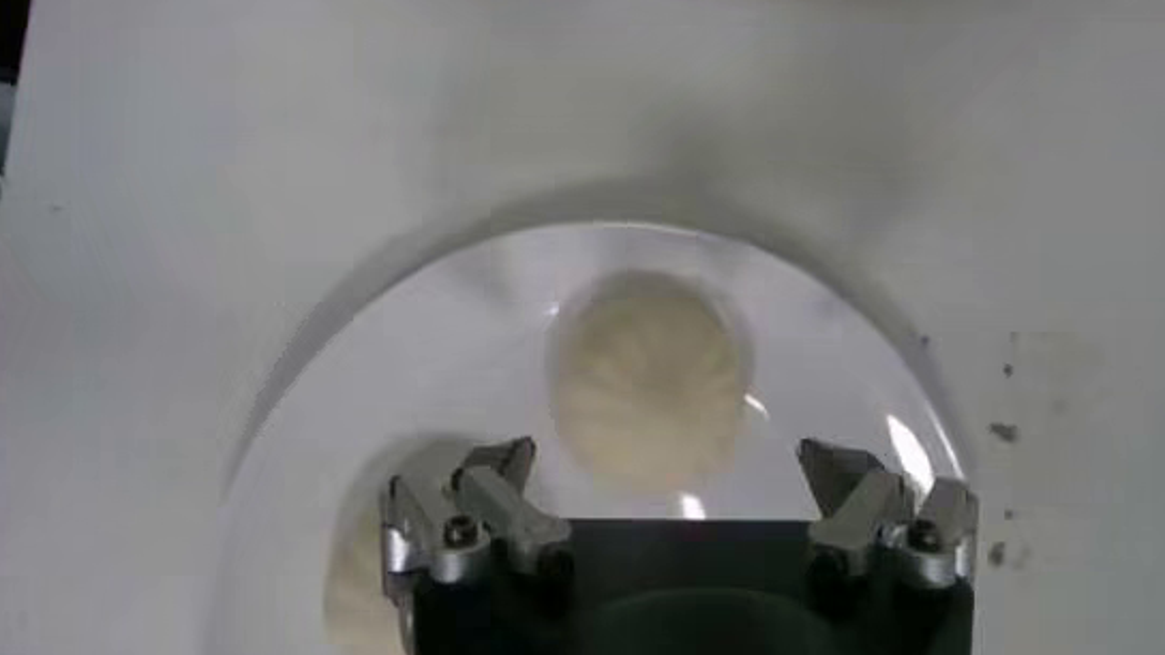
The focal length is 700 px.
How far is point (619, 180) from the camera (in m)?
0.317
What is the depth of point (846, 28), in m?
0.336
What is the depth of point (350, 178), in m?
0.302
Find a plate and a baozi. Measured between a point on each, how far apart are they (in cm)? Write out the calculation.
Plate: pixel (435, 354), depth ≈ 29.1 cm
Baozi: pixel (649, 382), depth ≈ 30.7 cm
Offset in the image plane ≈ 9.0 cm
Depth offset = 30.7 - 29.1 = 1.6 cm
Total distance = sqrt(offset in the image plane^2 + depth offset^2) = sqrt(9.0^2 + 1.6^2) = 9.1 cm
